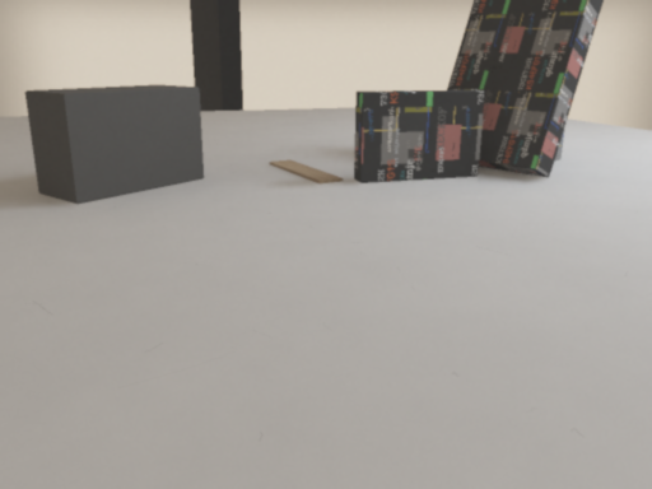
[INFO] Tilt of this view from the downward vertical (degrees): 72
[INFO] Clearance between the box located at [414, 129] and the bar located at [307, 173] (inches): 0.5
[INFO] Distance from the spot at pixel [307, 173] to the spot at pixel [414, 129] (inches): 4.4
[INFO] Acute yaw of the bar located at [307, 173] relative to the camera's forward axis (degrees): 29
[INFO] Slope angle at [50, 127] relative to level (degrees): 90
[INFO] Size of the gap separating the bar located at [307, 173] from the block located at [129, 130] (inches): 3.4
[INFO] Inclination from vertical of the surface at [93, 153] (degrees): 0
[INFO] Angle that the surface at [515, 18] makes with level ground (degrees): 67
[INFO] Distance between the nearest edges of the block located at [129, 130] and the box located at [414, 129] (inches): 5.7
